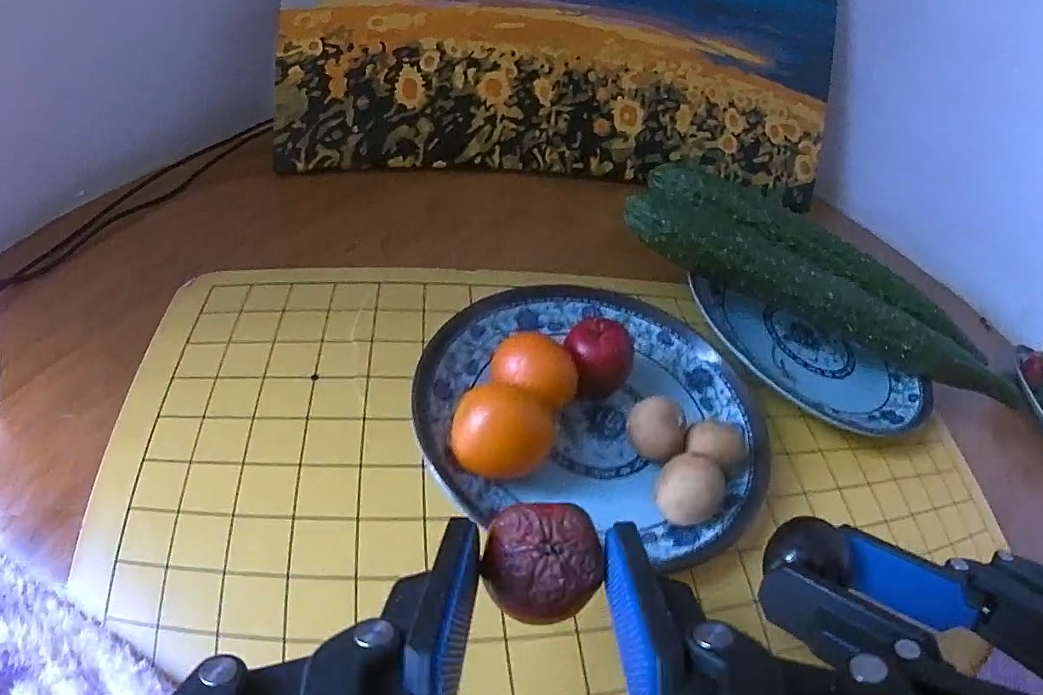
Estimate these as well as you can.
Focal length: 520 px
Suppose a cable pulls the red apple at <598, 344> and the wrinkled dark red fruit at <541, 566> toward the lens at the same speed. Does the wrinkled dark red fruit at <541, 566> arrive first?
yes
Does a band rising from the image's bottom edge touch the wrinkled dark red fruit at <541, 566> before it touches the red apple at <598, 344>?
yes
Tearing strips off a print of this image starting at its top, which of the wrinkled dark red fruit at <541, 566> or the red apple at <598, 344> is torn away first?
the red apple
